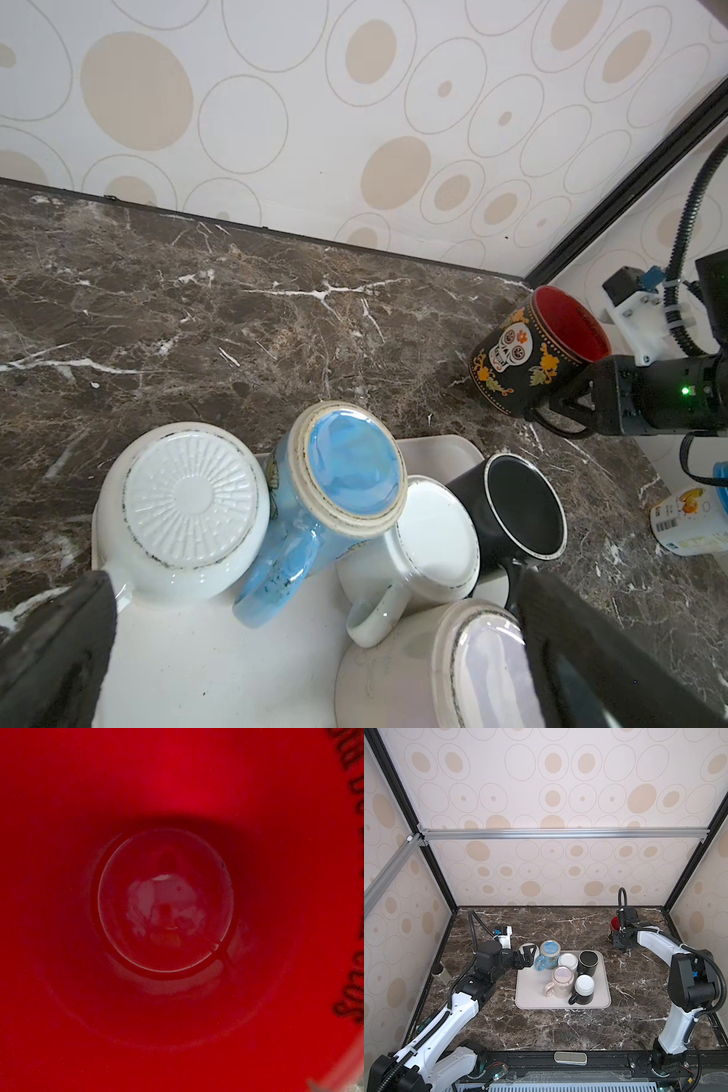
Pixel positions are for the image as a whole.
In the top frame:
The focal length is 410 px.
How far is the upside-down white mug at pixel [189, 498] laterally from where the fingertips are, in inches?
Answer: Left 2.7 in.
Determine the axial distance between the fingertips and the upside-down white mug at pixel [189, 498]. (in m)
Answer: 0.110 m.
